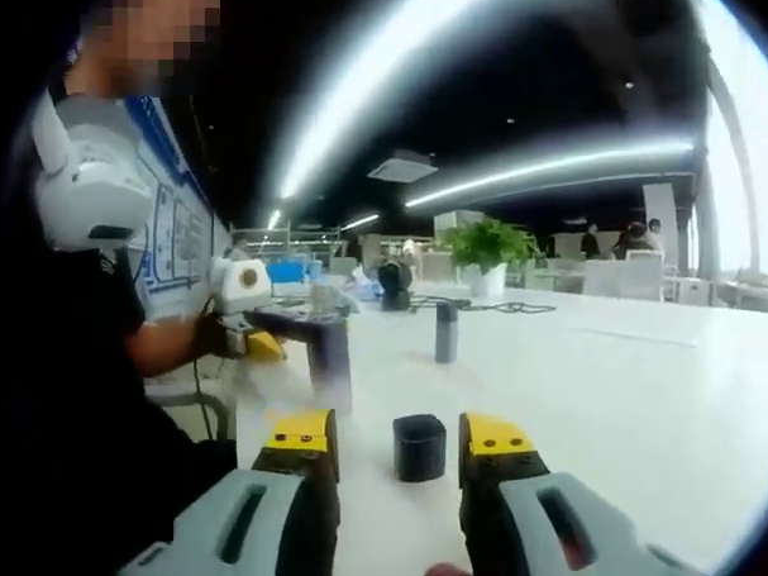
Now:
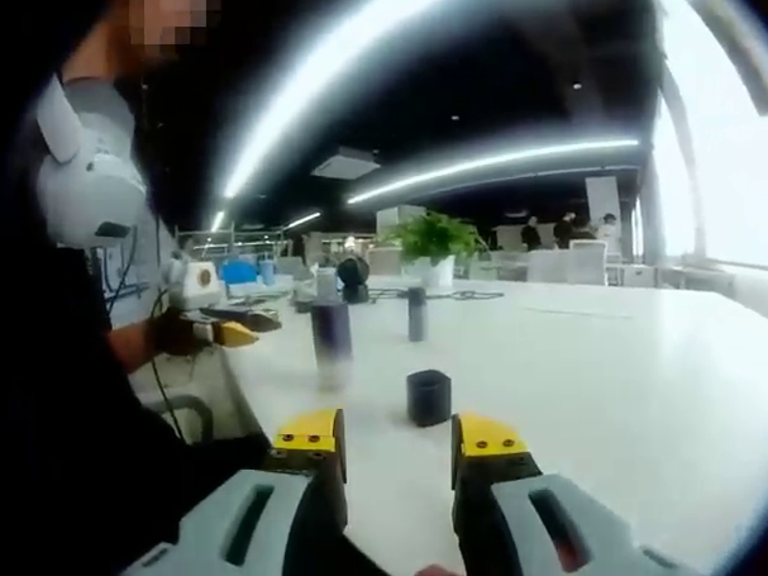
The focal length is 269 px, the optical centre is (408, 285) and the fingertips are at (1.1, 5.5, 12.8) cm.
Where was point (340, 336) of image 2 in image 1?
[334, 353]
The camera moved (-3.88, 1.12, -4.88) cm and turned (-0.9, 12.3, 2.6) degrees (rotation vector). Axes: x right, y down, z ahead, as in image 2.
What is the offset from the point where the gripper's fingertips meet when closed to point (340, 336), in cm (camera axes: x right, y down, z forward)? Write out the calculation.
Match in image 1: (334, 353)
Lens distortion: small
Without the rotation = (334, 353) rotated by (0.9, -12.3, -2.6) degrees = (271, 359)
Shift in x = 271 - 340 = -69 px
Pixels from centre = 271 - 408 = -137 px
Depth = (focal length · move right - pixels from centre · move ahead) / shift = (269 · (-3.88) - (-137) · (-4.88)) / (-69) = (-1043.72 - 668.56) / (-69) = -1712.28 / (-69) = 24.8 cm
Right of the camera ≈ -6.4 cm
Down from the camera ≈ 4.9 cm
Offset = (right, down, depth) - fingertips = (-6.4, 4.9, 24.8) - (1.1, 5.5, 12.8) = (-7.5, -0.6, 12.0) cm
Between the fingers? no
